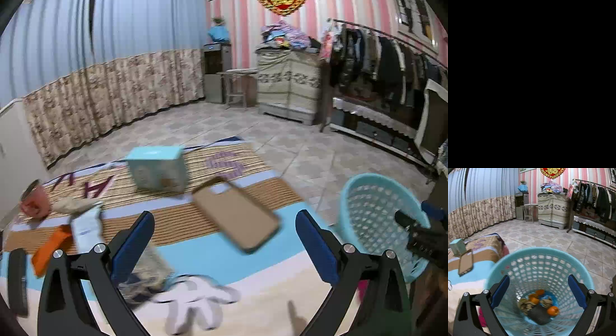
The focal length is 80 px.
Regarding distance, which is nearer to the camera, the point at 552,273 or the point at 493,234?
the point at 552,273

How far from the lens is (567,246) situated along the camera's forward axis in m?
1.191

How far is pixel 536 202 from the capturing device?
7.560ft

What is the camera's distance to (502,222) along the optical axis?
2.660m

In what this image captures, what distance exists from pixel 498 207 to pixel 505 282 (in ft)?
9.321

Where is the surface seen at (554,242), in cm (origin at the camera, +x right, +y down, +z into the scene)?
(37.9, -15.2, 128.0)

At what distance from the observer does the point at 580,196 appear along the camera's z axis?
106.9 centimetres

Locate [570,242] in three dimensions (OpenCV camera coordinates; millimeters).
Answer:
(688, -179, 1298)

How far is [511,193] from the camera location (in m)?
2.243

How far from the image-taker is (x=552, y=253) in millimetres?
240

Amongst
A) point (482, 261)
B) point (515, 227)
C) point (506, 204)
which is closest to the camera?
point (482, 261)

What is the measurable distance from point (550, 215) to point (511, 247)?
1.265 meters

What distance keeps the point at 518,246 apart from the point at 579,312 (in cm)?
117.3

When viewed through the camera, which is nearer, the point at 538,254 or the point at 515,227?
the point at 538,254

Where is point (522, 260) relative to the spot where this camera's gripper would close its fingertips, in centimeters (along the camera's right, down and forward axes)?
(-4.1, -1.2, 12.1)

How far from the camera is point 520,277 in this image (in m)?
0.274

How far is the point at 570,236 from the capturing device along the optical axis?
1.513 m

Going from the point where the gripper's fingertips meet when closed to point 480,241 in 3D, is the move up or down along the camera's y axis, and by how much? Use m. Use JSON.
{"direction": "up", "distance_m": 0.096}

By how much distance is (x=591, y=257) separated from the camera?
0.941m

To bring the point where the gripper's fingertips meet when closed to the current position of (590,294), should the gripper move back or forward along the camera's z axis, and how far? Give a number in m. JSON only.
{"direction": "back", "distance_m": 0.075}

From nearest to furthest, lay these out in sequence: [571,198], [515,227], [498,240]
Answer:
[498,240] < [571,198] < [515,227]

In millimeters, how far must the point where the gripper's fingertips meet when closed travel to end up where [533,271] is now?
165

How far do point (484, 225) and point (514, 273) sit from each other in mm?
2581

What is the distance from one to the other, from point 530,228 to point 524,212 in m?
1.009

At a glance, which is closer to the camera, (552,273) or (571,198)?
(552,273)

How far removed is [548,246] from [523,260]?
3.292ft

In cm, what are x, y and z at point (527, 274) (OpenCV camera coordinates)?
(-1.7, 8.2, 28.7)
